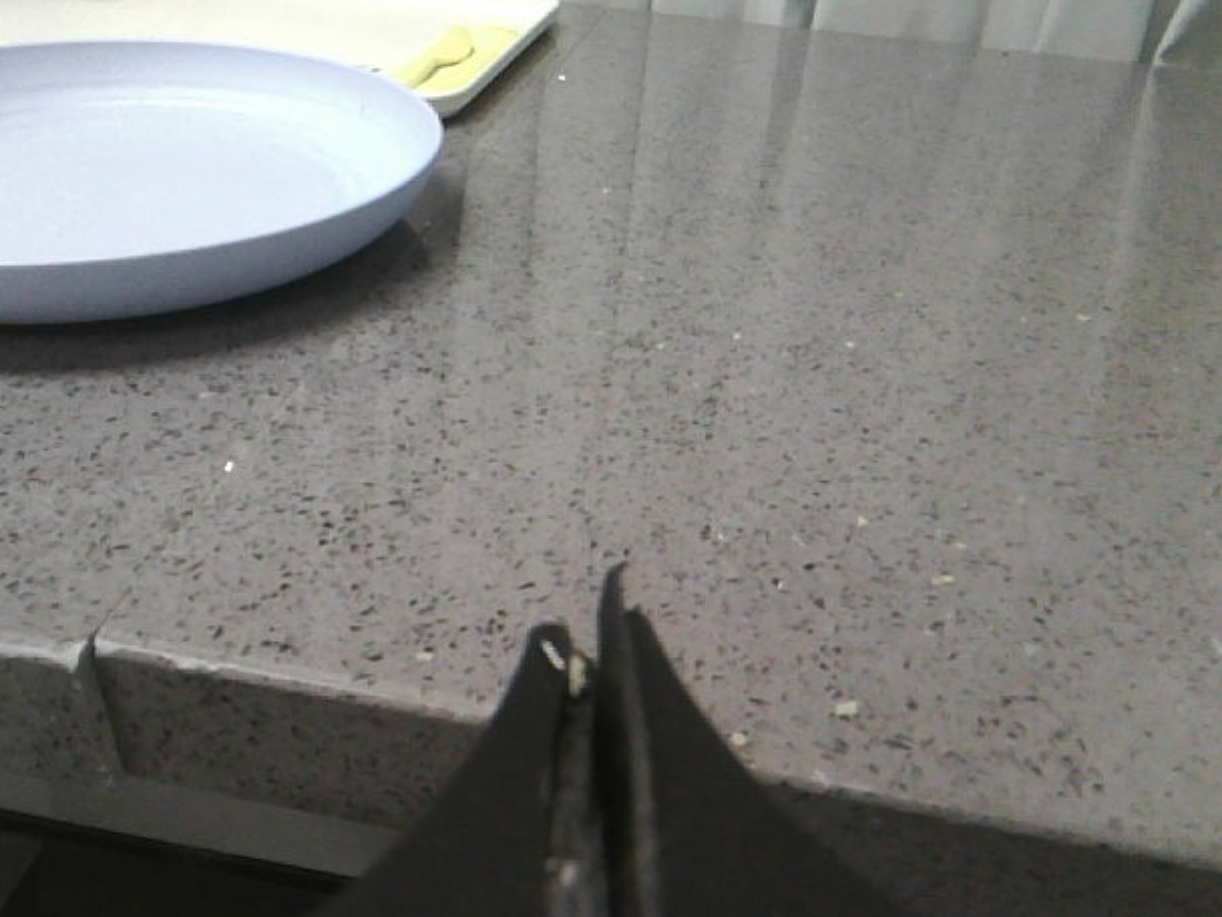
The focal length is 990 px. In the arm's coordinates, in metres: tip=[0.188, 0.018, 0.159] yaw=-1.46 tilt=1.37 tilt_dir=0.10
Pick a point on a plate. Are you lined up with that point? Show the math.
Plate: at (127, 177)
Spot straight below the gripper: below the picture
Error right in the picture ~ -0.165 m
Error up in the picture ~ 0.276 m
Picture right, in the arm's axes = (cos(yaw), sin(yaw)) = (cos(-1.46), sin(-1.46)) = (0.111, -0.994)
Picture up, in the arm's axes = (-sin(yaw), cos(yaw)) = (0.994, 0.111)
Move = error right * picture right + error up * picture up = -0.165 * (0.111, -0.994) + 0.276 * (0.994, 0.111) = (0.256, 0.195) m
New position = tip + move = (0.188, 0.018) + (0.256, 0.195) = (0.444, 0.213) m
Distance to move = sqrt(0.256**2 + 0.195**2) = 0.322 m
Lined up (within 0.02 m)? 0.322 >= 0.02, so no
